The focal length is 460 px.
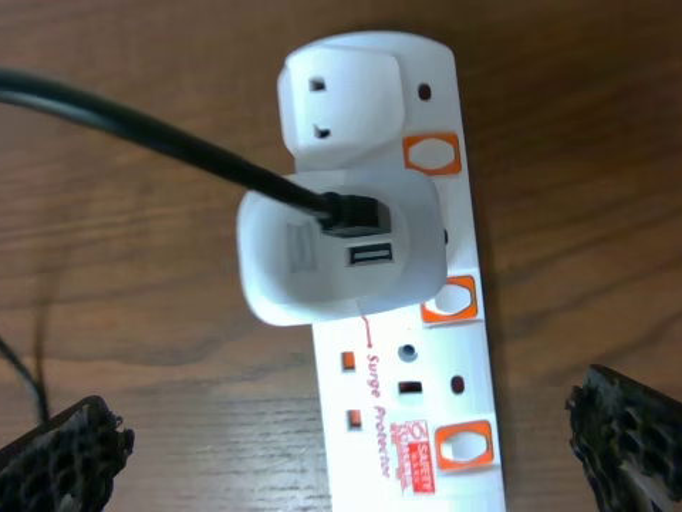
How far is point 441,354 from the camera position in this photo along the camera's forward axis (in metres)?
0.172

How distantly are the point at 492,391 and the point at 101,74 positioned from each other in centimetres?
23.1

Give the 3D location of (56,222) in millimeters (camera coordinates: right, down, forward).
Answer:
(-145, -17, 229)

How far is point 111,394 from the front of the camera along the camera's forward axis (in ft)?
0.729

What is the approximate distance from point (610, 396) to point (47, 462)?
98mm

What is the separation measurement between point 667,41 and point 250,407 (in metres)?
0.227

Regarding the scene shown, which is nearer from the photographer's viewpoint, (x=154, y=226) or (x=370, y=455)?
(x=370, y=455)

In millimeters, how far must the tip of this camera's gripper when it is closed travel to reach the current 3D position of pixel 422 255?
63

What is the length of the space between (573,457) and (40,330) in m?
0.253

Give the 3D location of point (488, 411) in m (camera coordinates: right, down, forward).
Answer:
(0.054, 0.057, 0.171)

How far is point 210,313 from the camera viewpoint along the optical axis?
21.2 centimetres

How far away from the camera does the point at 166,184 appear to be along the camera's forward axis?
0.217 metres

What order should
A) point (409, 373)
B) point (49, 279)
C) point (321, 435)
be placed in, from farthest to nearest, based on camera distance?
point (49, 279) → point (321, 435) → point (409, 373)

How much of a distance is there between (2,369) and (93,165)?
0.118 meters

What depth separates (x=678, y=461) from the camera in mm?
69

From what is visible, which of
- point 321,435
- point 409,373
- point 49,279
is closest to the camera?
point 409,373

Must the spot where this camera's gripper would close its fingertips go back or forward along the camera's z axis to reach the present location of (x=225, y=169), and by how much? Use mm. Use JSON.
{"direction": "back", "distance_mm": 17}

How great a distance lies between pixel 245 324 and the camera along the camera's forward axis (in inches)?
8.21

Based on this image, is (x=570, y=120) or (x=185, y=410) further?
(x=185, y=410)

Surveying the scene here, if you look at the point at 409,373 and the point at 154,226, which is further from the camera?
the point at 154,226

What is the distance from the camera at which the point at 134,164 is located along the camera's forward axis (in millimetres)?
220

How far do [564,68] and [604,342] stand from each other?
110 millimetres

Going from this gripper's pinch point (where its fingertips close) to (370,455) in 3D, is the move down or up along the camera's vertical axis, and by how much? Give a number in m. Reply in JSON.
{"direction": "down", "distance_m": 0.041}

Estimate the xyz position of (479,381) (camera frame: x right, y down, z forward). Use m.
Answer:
(0.051, 0.046, 0.171)

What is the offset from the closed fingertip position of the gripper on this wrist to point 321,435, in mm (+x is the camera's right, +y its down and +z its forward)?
(-6, 44, 107)

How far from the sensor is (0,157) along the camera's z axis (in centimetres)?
23.6

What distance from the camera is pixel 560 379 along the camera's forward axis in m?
0.185
